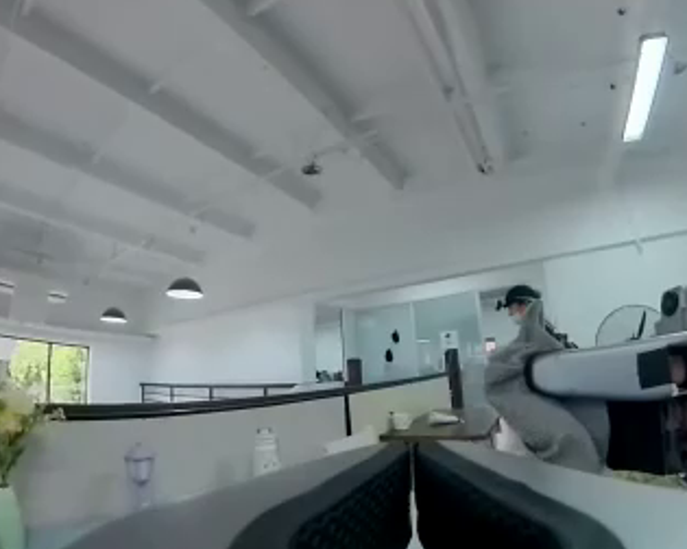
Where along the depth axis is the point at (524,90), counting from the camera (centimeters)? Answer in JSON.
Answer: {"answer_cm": 262.3}
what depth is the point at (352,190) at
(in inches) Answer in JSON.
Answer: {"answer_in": 186.4}
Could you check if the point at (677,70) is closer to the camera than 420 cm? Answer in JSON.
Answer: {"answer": true}
